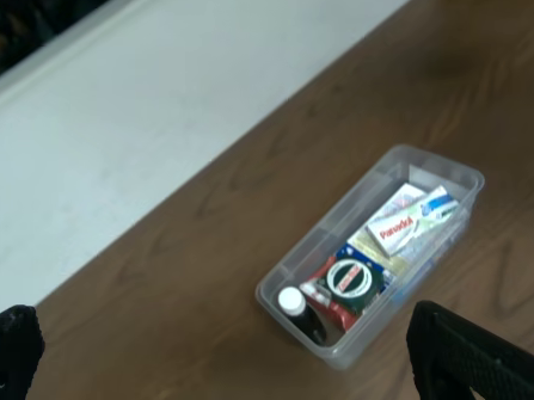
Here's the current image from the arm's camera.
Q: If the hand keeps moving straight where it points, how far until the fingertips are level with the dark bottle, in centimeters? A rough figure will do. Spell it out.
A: twenty-nine centimetres
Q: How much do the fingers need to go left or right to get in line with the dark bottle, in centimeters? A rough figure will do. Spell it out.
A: nine centimetres to the right
